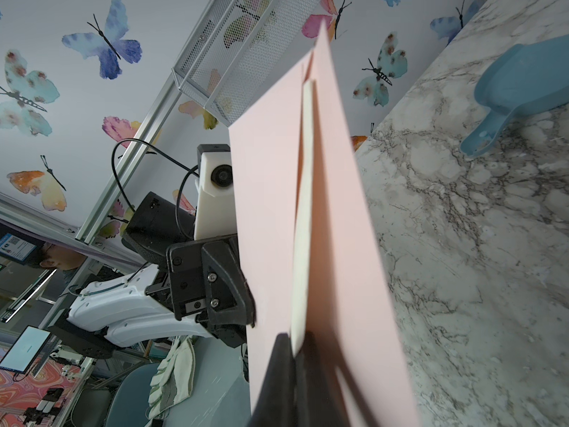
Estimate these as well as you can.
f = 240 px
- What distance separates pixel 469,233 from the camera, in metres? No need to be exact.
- approx. 0.28 metres
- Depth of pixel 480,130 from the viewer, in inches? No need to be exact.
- approx. 12 inches
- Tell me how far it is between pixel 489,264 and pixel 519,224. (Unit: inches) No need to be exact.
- approx. 2 inches
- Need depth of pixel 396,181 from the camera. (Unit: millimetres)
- approx. 417 millimetres
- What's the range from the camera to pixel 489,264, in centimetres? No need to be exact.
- approx. 25 centimetres
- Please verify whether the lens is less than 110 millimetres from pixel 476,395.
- nope
